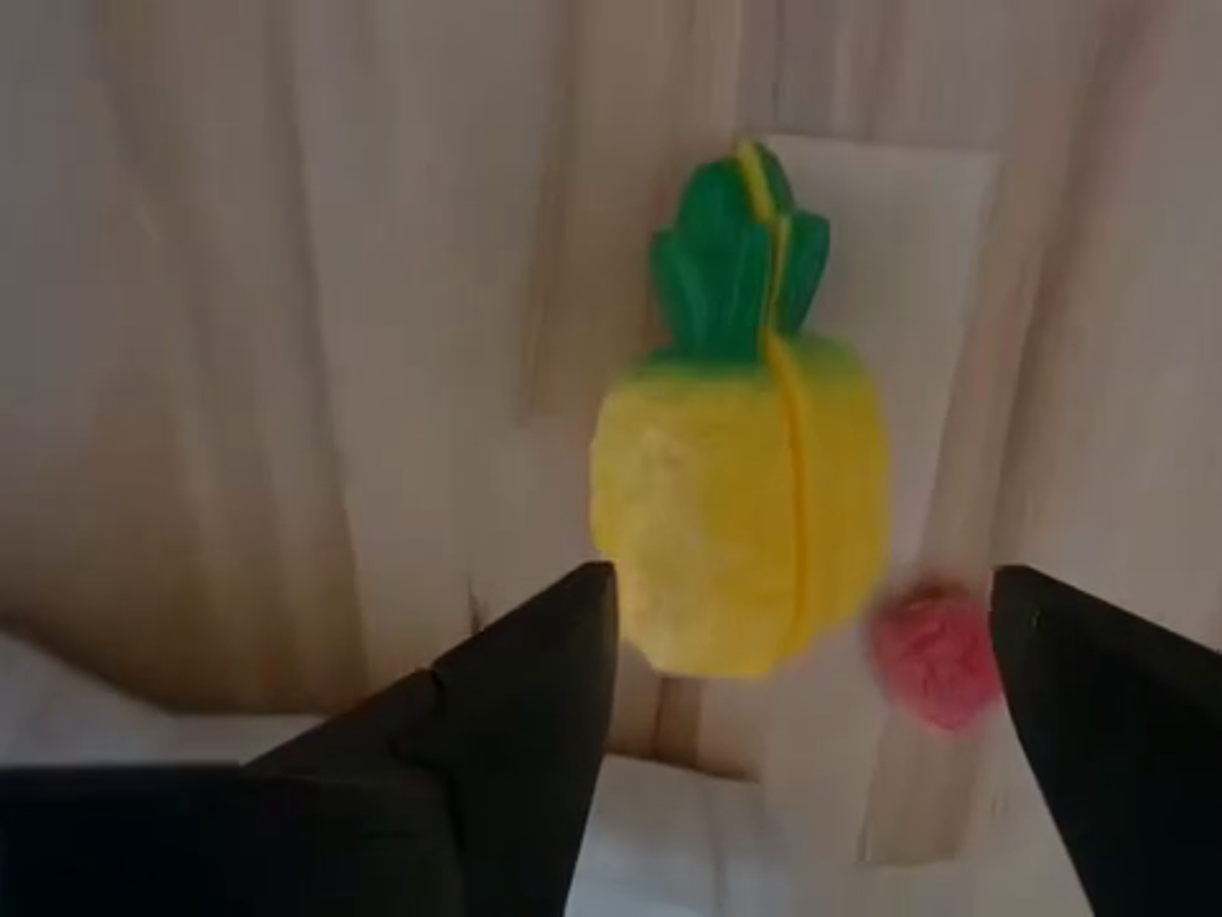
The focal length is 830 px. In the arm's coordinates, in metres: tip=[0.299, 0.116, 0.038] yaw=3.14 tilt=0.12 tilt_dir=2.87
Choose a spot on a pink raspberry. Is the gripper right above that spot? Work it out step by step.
Pink raspberry: pixel (938, 658)
Going straight down, the gripper lands at: (804, 592)
Offset right in the picture ≈ 0.036 m
Offset up in the picture ≈ -0.040 m
Picture right, in the arm's axes = (cos(yaw), sin(yaw)) = (cos(3.14), sin(3.14)) = (-1.000, 0.002)
Picture up, in the arm's axes = (-sin(yaw), cos(yaw)) = (-0.002, -1.000)
Move = offset right × picture right + offset up × picture up = 0.036 × (-1.000, 0.002) + (-0.040) × (-0.002, -1.000) = (-0.036, 0.040) m
New position = tip + move = (0.299, 0.116) + (-0.036, 0.040) = (0.263, 0.156) m
Distance to move = √((-0.036)² + 0.040²) = 0.054 m
Lined up (within 0.02 m)? 0.054 ≥ 0.02, so no
